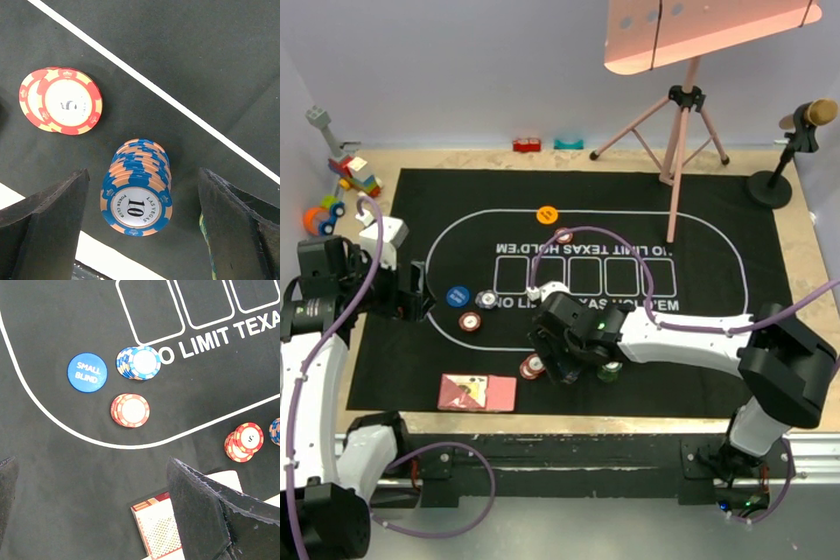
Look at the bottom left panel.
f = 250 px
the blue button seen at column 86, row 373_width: 4.9 cm
